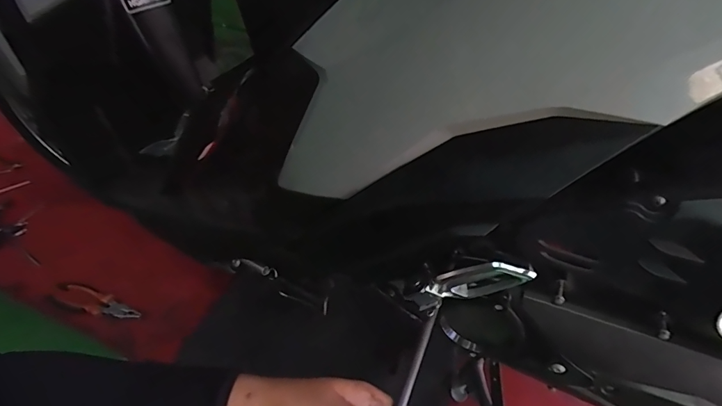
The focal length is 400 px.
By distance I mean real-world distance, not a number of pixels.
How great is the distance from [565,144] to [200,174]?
55.1 centimetres

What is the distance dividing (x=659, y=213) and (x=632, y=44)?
165mm

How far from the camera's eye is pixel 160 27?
63.7cm

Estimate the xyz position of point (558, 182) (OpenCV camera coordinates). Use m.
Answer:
(0.160, -0.017, 0.322)

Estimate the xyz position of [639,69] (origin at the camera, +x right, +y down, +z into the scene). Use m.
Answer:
(0.183, -0.088, 0.262)

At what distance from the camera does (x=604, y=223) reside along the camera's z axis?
1.262ft

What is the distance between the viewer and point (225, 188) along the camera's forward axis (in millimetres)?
664

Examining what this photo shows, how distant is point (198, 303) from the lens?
80.8 cm

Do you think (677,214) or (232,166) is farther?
(232,166)

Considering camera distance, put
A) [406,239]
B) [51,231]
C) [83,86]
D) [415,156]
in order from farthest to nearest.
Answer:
[51,231]
[83,86]
[406,239]
[415,156]

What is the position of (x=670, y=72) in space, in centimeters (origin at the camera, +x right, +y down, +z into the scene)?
(20.0, -8.4, 25.8)

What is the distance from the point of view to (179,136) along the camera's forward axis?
61.5 centimetres

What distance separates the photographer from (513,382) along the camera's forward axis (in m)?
0.726

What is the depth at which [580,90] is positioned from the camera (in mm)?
280

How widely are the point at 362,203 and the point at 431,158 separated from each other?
0.099m

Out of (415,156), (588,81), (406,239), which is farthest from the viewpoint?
(406,239)

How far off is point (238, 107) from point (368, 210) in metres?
0.252

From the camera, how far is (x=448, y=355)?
2.464 ft

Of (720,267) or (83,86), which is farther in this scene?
(83,86)

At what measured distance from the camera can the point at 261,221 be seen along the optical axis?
1.788 feet

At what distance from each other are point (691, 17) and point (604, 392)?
0.373m

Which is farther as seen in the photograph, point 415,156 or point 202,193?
point 202,193

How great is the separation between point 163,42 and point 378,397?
0.640m
